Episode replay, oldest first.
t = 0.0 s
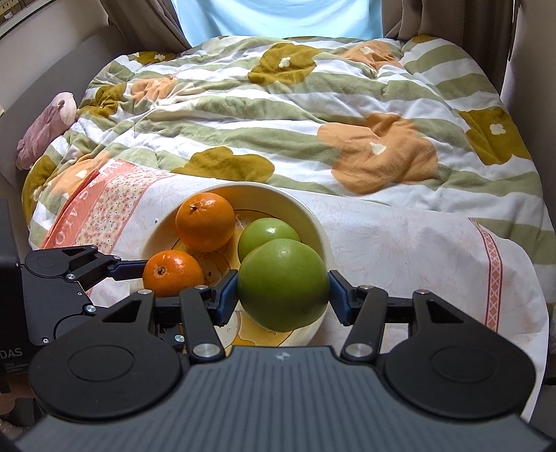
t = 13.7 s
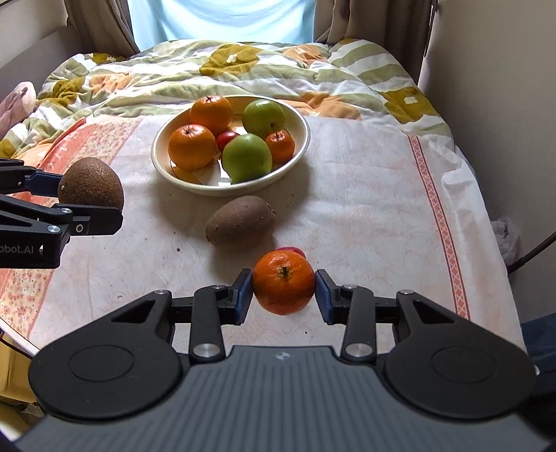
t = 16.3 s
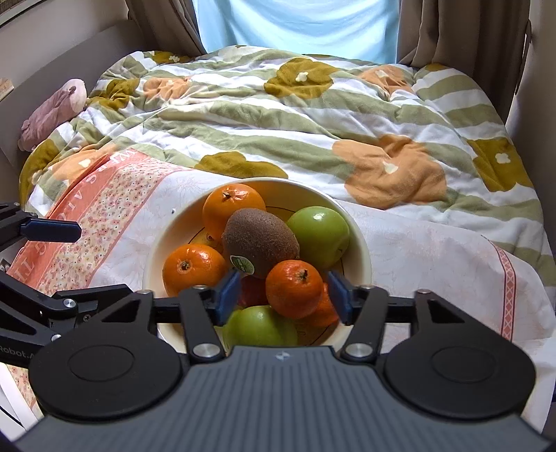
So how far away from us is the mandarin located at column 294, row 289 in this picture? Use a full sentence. The distance from the camera to the mandarin located at column 294, row 289 is 160 millimeters.
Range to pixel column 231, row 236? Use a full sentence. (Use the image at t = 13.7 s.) Relative to the camera, pixel column 231, row 236 sits at a depth of 221 millimeters.
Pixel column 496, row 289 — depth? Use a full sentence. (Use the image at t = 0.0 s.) Measured from the camera, pixel column 496, row 289 is 182 millimeters away.
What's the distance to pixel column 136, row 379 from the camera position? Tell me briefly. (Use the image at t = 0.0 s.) The depth of pixel column 136, row 379 is 41 millimeters.
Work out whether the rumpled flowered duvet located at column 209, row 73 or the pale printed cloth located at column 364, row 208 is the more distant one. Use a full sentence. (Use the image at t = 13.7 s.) When the rumpled flowered duvet located at column 209, row 73 and the pale printed cloth located at column 364, row 208 are compared by camera distance, the farther is the rumpled flowered duvet.
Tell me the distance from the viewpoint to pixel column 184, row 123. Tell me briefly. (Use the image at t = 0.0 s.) Pixel column 184, row 123 is at a depth of 763 millimeters.
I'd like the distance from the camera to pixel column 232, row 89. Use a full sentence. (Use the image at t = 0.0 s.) By my estimate, pixel column 232, row 89 is 799 millimeters from the camera.
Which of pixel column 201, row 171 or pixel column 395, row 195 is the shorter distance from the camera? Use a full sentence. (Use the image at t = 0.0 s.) From the camera's viewpoint, the closer of pixel column 201, row 171 and pixel column 395, row 195 is pixel column 395, row 195.
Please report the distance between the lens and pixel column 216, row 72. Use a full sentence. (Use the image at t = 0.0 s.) By my estimate, pixel column 216, row 72 is 878 millimeters from the camera.
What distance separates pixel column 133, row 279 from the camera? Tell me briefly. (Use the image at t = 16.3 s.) Pixel column 133, row 279 is at a depth of 247 millimeters.
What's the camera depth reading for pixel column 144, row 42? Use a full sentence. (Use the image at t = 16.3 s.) From the lens, pixel column 144, row 42 is about 1207 millimeters away.
